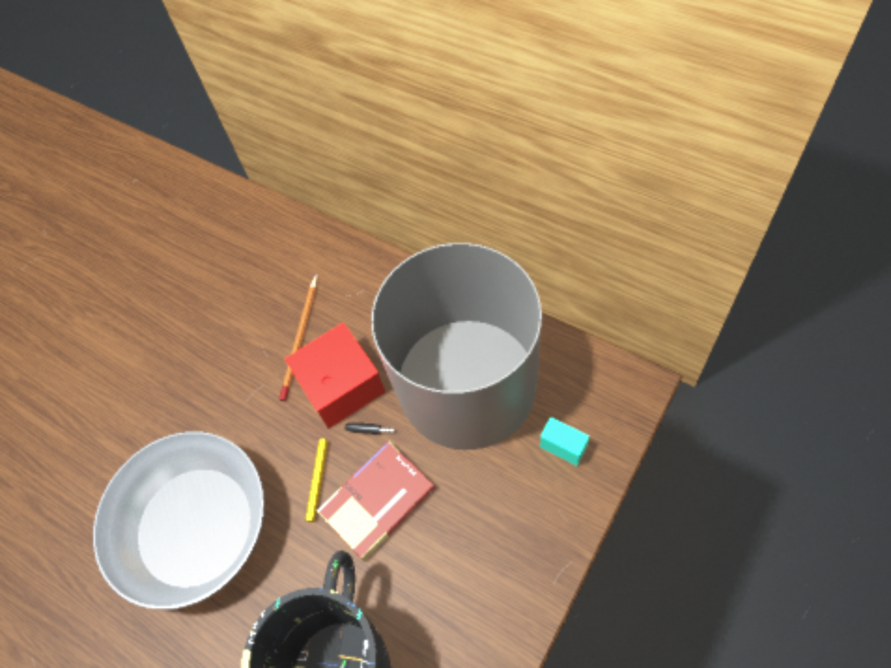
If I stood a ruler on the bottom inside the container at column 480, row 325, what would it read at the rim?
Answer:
5.3 in
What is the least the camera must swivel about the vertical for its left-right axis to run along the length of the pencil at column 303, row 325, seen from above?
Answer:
81 degrees
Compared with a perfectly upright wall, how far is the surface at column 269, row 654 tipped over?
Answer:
2 degrees
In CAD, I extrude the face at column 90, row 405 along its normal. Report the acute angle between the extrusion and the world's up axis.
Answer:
0 degrees
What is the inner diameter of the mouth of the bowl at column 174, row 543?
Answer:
5.8 in
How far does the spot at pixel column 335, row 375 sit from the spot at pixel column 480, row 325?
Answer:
6.2 in
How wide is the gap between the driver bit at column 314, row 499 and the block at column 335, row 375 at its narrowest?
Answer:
0.5 in
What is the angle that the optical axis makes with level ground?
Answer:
62 degrees
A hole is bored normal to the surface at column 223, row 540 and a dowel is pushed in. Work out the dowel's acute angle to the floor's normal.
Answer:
0 degrees
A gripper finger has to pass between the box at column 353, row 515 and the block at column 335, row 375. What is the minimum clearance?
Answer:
1.9 in
